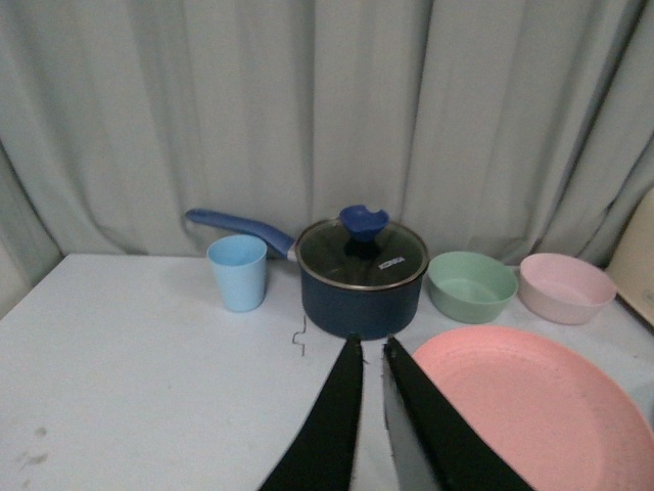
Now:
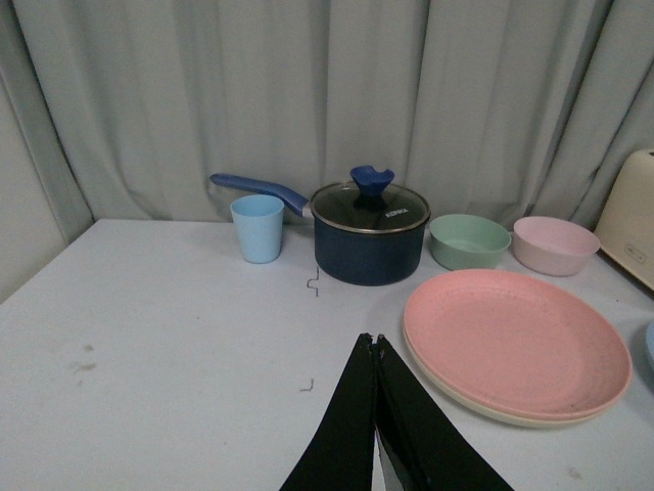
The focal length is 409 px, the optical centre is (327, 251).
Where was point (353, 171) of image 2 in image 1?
[343, 213]
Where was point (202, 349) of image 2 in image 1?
[172, 430]
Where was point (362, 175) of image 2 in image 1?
[353, 218]
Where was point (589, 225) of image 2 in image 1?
[601, 260]
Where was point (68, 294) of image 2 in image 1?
[25, 354]
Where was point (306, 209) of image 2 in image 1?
[291, 252]
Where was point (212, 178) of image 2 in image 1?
[188, 215]
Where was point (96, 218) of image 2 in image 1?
[64, 253]
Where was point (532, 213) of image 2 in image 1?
[540, 248]
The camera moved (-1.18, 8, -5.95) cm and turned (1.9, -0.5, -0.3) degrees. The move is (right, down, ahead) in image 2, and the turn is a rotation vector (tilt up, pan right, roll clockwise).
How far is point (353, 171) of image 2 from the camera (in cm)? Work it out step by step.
Same point in image 1: (343, 213)
Lens distortion: small
Without the rotation = (343, 213) rotated by (-1.9, 0.5, 0.3) degrees = (347, 227)
Parallax in y = 227 − 171 = 56 px
Pixels from centre = 227 − 251 = -24 px
Depth = (focal length × move down − pixels from centre × move ahead) ÷ parallax = (409 × 8 − (-24) × (-5.95)) ÷ 56 = (3272 − 142.8) ÷ 56 = 3129.2 ÷ 56 = 55.9 cm
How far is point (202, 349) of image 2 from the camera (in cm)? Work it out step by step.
Same point in image 1: (172, 430)
Lens distortion: small
Without the rotation = (172, 430) rotated by (-1.9, 0.5, 0.3) degrees = (173, 445)
Parallax in y = 445 − 349 = 96 px
Pixels from centre = 445 − 251 = 194 px
Depth = (focal length × move down − pixels from centre × move ahead) ÷ parallax = (409 × 8 − 194 × (-5.95)) ÷ 96 = (3272 − (-1154.3)) ÷ 96 = 4426.3 ÷ 96 = 46.1 cm
